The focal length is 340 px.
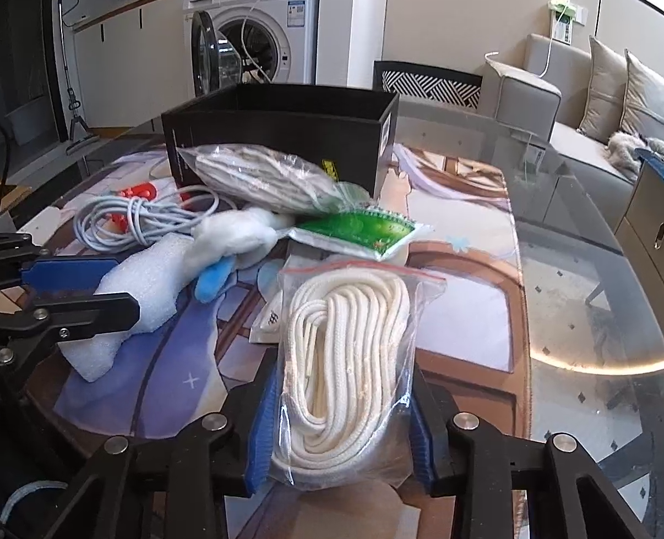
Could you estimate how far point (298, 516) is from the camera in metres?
0.10

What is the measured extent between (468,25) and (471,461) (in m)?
1.75

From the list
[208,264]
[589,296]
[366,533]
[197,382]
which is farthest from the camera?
[589,296]

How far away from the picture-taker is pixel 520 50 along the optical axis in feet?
3.80

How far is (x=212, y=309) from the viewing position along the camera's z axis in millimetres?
174

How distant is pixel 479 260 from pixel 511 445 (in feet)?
0.53

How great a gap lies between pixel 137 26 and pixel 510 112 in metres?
1.82

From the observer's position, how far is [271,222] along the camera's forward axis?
19.1cm

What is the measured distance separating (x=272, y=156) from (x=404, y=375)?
0.470 ft

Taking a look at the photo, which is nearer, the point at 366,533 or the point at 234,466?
the point at 234,466

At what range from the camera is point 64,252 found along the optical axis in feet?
0.68

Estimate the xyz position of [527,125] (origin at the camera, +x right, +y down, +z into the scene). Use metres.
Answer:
(0.551, -0.412, 0.778)

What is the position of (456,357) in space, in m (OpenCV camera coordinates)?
(0.061, 0.043, 0.155)

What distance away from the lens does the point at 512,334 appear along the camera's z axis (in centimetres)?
16.5

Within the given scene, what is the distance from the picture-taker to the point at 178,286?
0.17m

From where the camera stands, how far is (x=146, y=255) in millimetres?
164

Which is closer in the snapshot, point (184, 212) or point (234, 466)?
point (234, 466)

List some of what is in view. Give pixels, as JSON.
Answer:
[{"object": "bagged rope", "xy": [345, 368]}]
